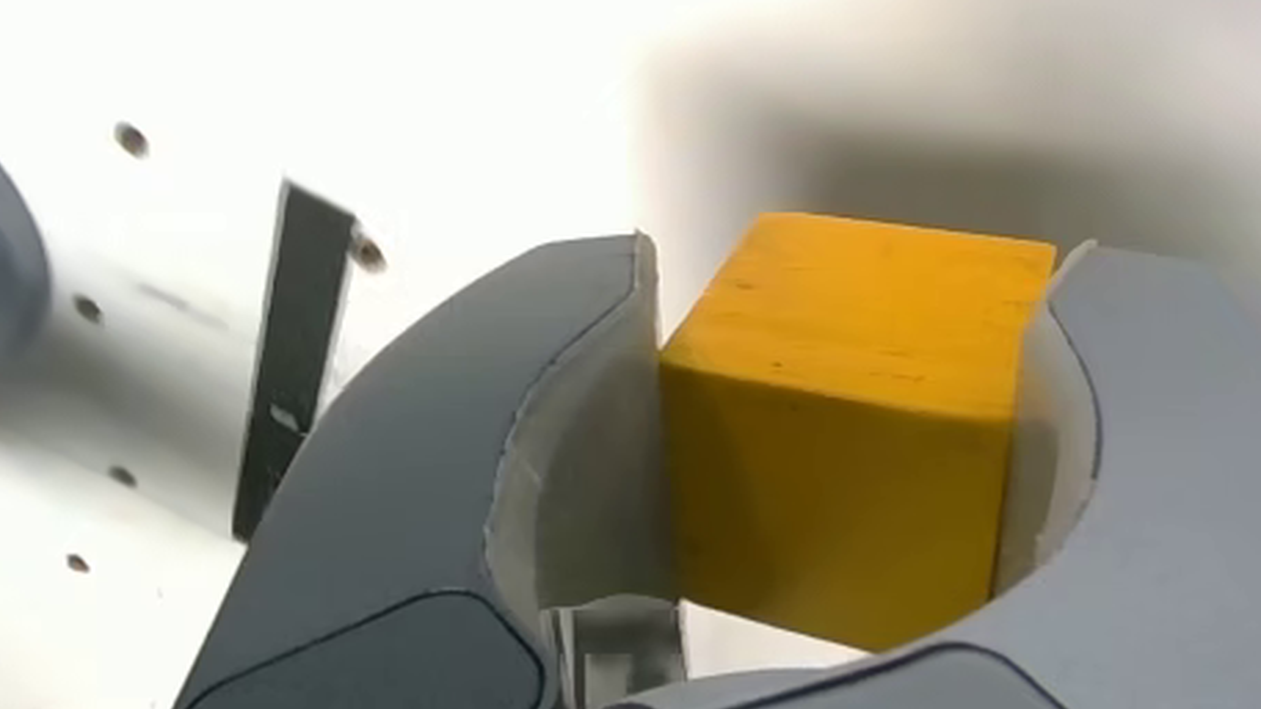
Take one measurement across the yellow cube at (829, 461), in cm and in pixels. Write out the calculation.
True span ≈ 5.5 cm
Edge pixels: (796, 631), (876, 222)
Span in pixels = √((876 - 796)² + (631 - 222)²) = 417 px
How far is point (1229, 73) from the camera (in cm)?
18.6
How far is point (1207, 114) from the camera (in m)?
0.191
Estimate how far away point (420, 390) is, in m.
0.096
